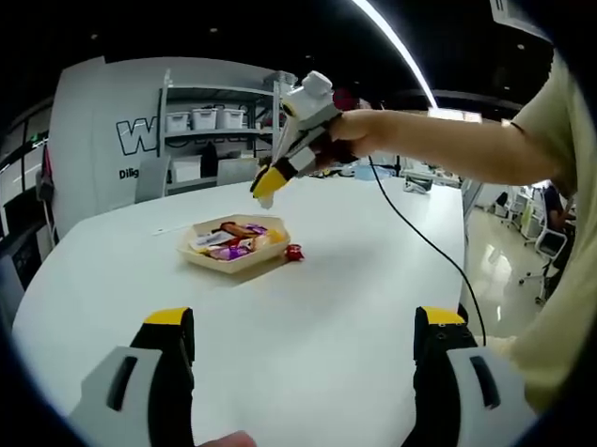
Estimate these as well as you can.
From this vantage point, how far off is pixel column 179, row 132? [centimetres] 163.6
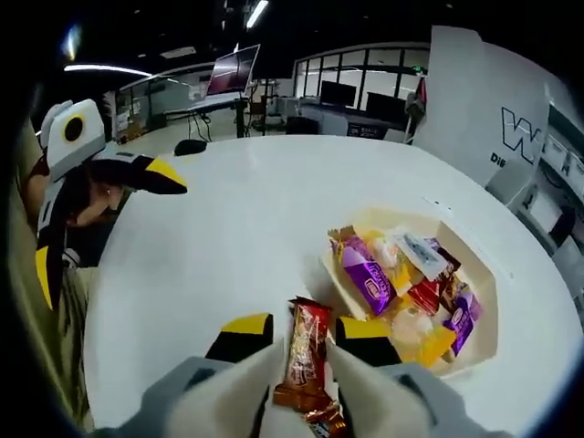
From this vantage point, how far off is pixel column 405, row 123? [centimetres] 199.0
